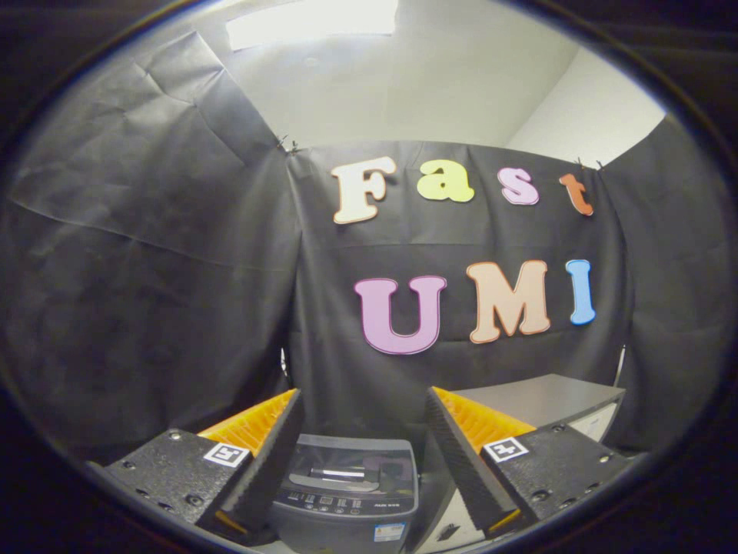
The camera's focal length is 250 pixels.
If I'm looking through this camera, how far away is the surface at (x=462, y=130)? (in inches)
50.8in
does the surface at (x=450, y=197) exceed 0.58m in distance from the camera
yes
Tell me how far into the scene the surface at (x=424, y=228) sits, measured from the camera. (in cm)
72.7cm
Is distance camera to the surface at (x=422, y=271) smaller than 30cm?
no
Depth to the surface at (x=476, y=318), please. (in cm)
62.8cm
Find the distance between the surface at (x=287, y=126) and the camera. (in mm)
1173mm
